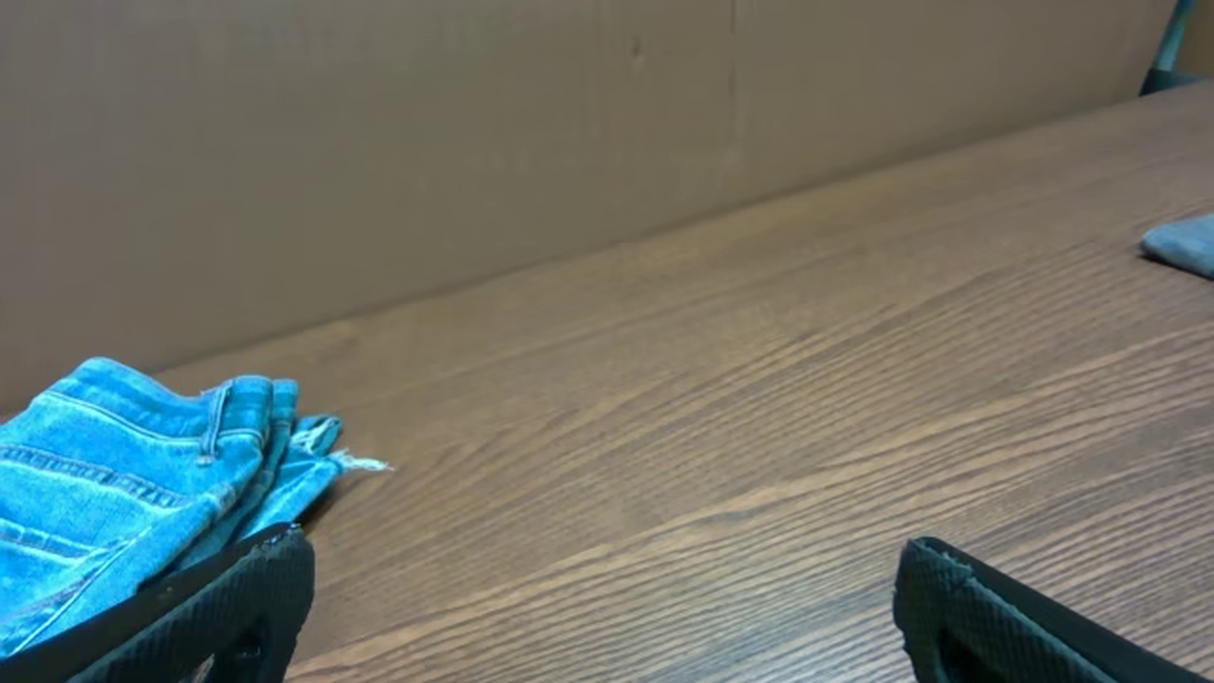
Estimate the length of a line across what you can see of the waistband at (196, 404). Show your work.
Actual size ≈ 14.6 cm
Opposite edges: (50, 388), (293, 415)
Size in pixels = sqrt((293 - 50)^2 + (415 - 388)^2) = 244 px
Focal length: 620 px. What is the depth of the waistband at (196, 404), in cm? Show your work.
Depth = focal length * actual size / size in pixels = 620 * 14.6 / 244 = 37.1 cm
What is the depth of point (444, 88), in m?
0.519
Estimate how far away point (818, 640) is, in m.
0.255
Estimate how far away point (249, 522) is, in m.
0.335
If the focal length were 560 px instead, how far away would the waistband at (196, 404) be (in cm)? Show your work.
Depth = focal length * actual size / size in pixels = 560 * 14.6 / 244 = 33.5 cm
